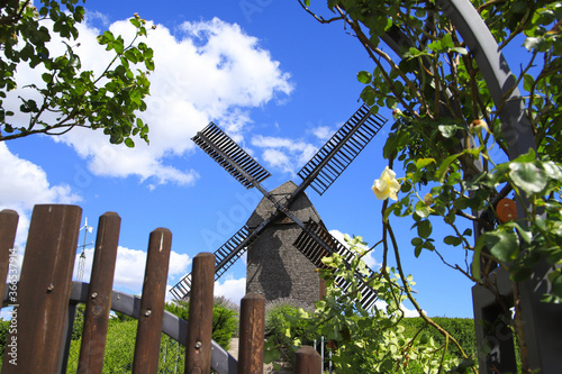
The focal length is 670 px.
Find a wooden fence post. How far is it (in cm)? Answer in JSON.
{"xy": [200, 316], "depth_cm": 359.7}
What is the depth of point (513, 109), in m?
3.42
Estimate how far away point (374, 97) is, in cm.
398.7
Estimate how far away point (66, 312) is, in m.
3.75
